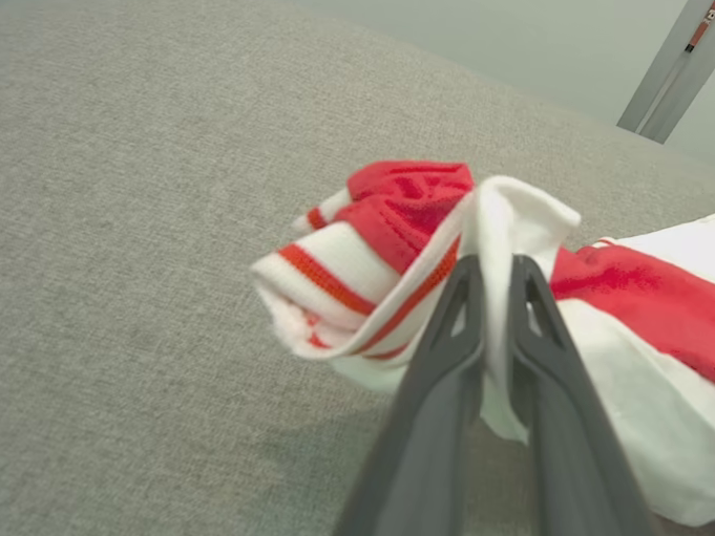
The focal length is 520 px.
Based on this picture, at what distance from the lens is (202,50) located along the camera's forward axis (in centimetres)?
32.0

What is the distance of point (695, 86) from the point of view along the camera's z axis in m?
0.605

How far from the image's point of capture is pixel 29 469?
158 millimetres

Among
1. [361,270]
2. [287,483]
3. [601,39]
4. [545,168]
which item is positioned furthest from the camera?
[601,39]

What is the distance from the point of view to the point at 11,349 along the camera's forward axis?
0.584 feet

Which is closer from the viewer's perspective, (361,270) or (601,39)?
(361,270)

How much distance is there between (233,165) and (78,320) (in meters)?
0.095

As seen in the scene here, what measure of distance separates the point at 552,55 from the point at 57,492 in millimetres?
694

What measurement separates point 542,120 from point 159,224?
261 mm

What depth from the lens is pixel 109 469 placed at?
16.0 cm

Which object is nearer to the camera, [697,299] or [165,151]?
[697,299]

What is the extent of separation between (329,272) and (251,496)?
70 mm

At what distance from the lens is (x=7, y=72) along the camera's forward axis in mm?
277

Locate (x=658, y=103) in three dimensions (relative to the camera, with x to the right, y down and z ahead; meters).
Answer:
(0.418, -0.233, 0.637)

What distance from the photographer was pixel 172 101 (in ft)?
0.911

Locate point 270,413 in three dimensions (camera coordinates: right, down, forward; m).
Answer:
(-0.026, 0.046, 0.174)

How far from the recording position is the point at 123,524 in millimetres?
151

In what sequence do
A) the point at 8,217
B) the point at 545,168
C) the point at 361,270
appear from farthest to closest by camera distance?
the point at 545,168
the point at 8,217
the point at 361,270

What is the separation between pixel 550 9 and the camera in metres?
0.613

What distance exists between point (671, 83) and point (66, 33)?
666mm

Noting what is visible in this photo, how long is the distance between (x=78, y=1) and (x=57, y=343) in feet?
0.898

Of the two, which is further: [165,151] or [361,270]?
[165,151]

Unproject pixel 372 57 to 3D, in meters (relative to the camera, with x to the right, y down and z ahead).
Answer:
(0.010, -0.151, 0.365)
